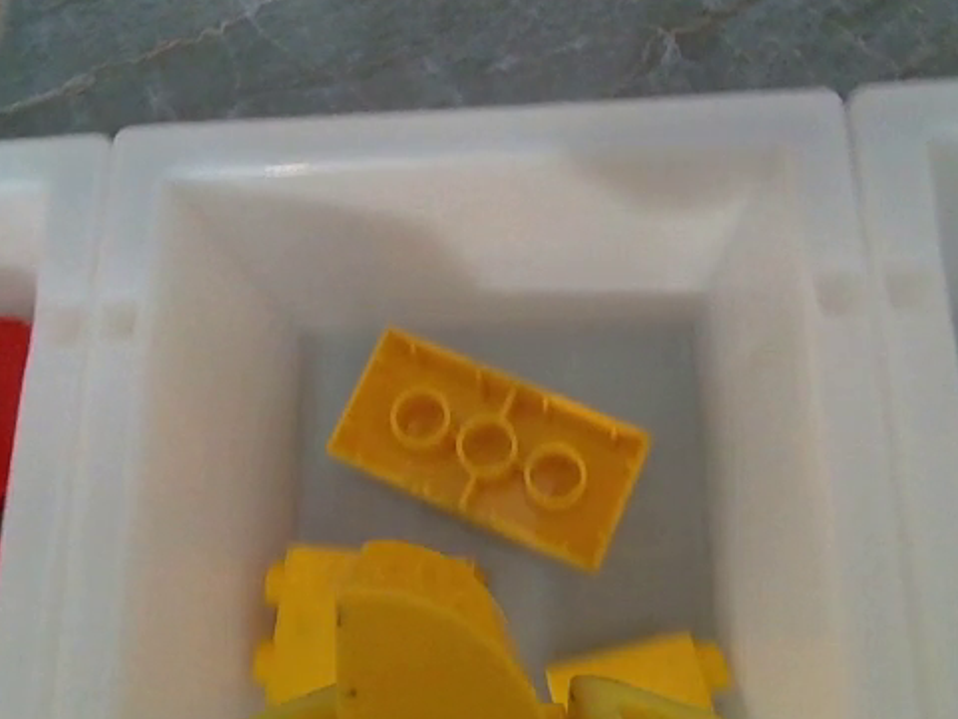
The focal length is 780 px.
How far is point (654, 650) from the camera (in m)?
0.150
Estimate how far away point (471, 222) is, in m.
0.144
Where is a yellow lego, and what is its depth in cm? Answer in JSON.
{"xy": [475, 441], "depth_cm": 17.0}
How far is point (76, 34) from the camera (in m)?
0.236
